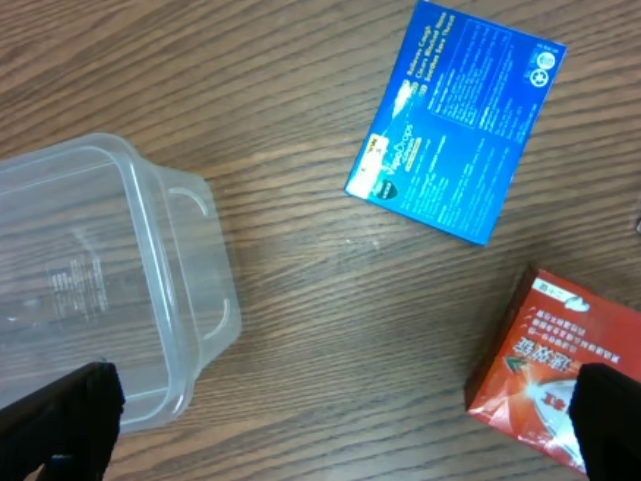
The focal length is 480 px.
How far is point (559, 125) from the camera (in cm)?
26.9
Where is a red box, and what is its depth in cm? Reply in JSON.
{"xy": [570, 329], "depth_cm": 24.1}
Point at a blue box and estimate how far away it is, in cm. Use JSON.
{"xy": [476, 70], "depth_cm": 24.9}
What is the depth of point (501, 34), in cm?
24.8
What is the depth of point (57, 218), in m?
0.327
